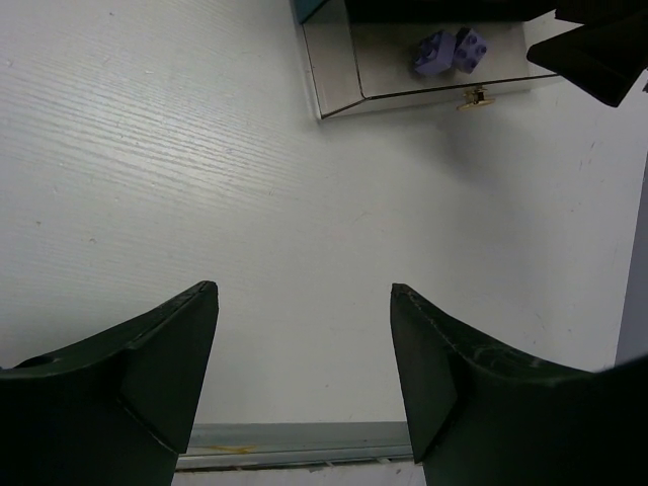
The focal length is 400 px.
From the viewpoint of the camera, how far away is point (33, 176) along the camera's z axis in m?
0.264

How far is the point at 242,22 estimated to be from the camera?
326 millimetres

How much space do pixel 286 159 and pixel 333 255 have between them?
10.0 cm

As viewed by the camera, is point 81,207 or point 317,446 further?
point 317,446

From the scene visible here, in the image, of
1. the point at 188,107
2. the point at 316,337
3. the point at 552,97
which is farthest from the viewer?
the point at 552,97

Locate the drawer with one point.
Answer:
[339,71]

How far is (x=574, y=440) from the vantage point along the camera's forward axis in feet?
0.156

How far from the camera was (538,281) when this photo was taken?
1.759ft

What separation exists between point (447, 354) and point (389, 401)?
371 mm

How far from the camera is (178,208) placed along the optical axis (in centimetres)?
31.0

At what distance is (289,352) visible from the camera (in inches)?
14.27

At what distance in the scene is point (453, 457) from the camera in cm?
8.2

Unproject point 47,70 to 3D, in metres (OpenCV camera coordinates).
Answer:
(-0.181, -0.119, 0.265)

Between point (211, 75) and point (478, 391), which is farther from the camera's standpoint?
point (211, 75)

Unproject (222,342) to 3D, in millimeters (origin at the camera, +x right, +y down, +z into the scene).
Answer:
(-79, 80, 332)

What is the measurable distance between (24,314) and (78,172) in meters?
0.103

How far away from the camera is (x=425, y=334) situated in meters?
0.099
